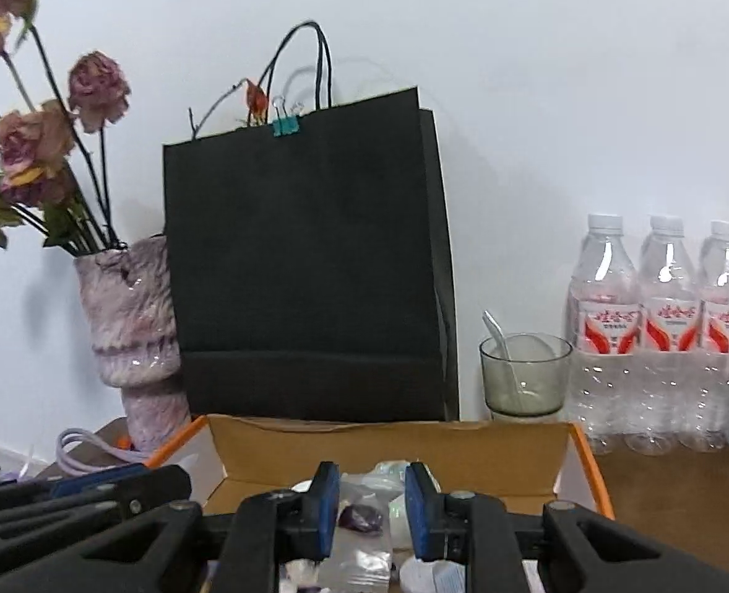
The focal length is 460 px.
Input: Please tell me whether the point at x=159, y=392 or the open orange cardboard box located at x=567, y=451 is farther from the camera.
Output: the point at x=159, y=392
Input: Please tell me whether the point at x=125, y=62 or the point at x=264, y=188 is farther from the camera.
Output: the point at x=125, y=62
Input: Please tell me whether the point at x=170, y=300 or the point at x=140, y=188 is farther from the camera.
Output: the point at x=140, y=188
Input: Find the distance between the point at x=685, y=426 and the camera. Measure in cm.
Output: 36.6 cm
Input: Distance of the point at x=125, y=62 relative to the open orange cardboard box located at x=567, y=451? Measure in cm.
Output: 67.0 cm
